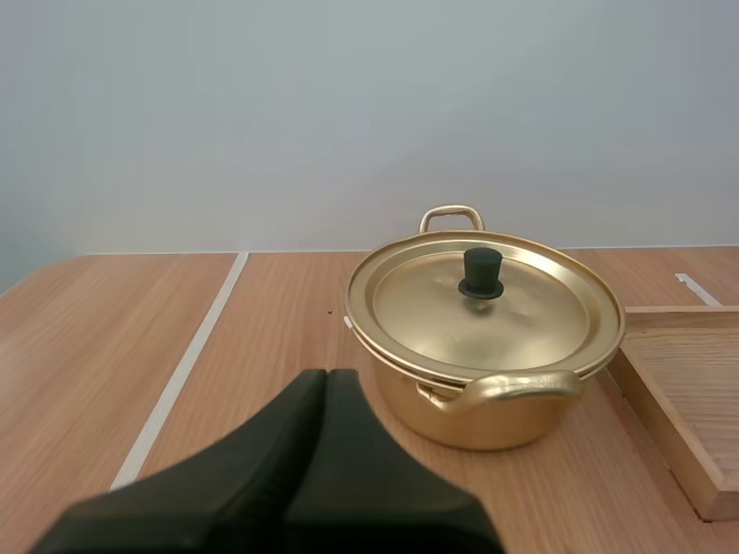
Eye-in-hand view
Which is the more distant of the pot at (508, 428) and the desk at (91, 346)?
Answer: the desk
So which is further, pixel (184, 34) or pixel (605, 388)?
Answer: pixel (184, 34)
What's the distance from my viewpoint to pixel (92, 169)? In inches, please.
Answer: 17.8 inches
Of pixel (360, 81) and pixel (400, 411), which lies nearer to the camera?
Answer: pixel (400, 411)
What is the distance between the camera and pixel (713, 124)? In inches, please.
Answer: 16.8 inches
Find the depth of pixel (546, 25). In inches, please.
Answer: 15.1 inches
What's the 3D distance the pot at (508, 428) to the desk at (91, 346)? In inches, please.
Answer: 12.8 inches
